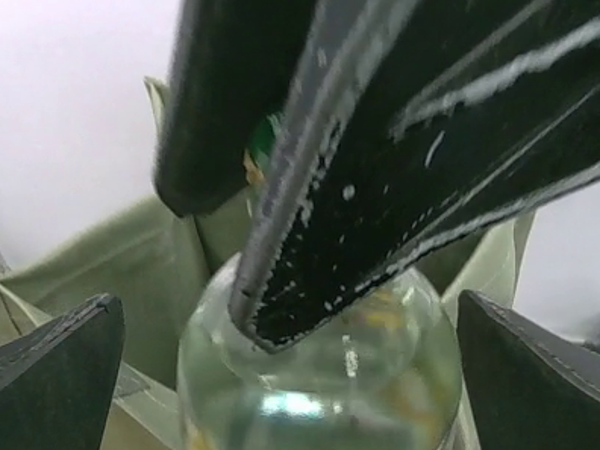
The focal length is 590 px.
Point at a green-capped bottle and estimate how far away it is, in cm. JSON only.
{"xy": [317, 441], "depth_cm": 11.4}
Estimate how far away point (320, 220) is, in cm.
7.3
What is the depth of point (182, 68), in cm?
8.6
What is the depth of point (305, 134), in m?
0.065
